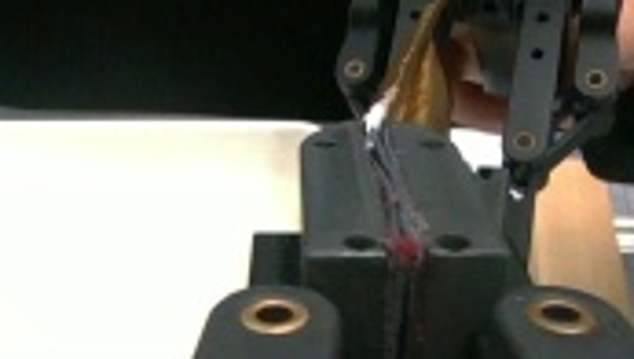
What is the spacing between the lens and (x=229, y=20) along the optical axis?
113.7 centimetres

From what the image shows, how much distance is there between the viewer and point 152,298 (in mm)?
426

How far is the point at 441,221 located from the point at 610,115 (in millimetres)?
125

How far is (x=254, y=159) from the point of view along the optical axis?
17.50 inches

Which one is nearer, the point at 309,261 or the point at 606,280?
the point at 309,261

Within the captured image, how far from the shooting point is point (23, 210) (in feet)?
1.50

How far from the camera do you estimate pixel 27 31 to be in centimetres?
127.0

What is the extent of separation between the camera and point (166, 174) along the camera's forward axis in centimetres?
45.6

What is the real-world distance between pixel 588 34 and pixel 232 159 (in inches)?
10.92

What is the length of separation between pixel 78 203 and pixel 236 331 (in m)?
0.41

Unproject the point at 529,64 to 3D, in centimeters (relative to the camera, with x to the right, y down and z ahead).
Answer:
(5.1, -2.8, 19.1)

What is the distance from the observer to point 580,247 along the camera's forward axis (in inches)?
19.41

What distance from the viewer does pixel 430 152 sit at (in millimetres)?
103

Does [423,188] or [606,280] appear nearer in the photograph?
[423,188]

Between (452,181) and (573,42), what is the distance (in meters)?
0.12

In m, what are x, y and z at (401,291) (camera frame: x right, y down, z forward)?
(0.009, 0.011, 0.082)

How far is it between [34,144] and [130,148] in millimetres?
58

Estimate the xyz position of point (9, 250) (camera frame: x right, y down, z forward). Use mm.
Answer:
(-174, 40, 445)

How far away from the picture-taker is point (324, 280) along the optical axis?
0.08m

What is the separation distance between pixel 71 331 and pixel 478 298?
37.3 cm

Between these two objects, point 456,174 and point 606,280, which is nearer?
point 456,174
